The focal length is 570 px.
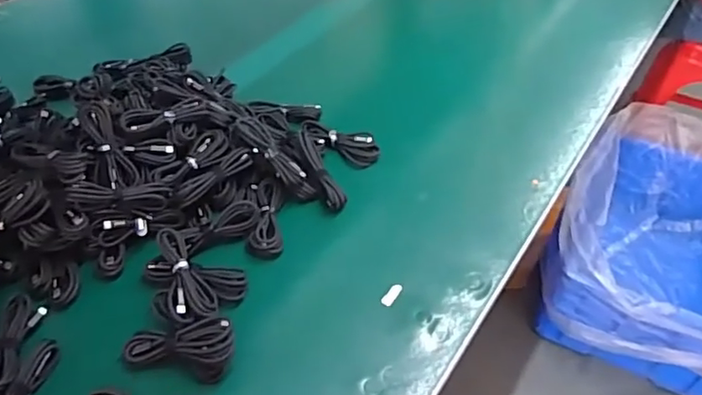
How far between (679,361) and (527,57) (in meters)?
0.769

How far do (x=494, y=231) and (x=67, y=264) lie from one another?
4.412 ft

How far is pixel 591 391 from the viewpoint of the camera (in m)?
1.391

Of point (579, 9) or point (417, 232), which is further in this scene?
point (417, 232)

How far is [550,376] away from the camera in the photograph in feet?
4.522

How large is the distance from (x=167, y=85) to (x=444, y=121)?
1.084 metres

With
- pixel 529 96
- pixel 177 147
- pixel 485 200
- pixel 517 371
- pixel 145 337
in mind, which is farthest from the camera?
pixel 485 200

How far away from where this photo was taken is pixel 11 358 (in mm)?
503

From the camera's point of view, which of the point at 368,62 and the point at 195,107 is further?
the point at 368,62

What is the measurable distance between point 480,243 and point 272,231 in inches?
47.58

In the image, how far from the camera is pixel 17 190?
1.845 feet

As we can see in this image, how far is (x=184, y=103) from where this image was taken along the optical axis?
676 mm

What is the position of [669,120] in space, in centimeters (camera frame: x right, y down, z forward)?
(85.0, -21.3, 164.4)

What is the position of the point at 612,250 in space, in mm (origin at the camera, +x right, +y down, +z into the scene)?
(713, 142, 1683)

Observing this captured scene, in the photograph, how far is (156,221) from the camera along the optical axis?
24.45 inches

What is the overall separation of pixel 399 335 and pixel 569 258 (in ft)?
2.872

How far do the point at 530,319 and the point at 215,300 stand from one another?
1.092m

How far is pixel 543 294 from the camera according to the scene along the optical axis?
144.4cm

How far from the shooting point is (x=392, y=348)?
574 millimetres

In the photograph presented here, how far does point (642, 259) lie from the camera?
1680mm

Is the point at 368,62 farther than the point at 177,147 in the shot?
Yes

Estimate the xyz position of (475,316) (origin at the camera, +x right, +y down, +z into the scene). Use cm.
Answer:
(12.3, 12.1, 60.7)

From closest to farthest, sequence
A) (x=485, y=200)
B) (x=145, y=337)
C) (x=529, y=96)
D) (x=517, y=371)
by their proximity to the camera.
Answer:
(x=145, y=337), (x=517, y=371), (x=529, y=96), (x=485, y=200)
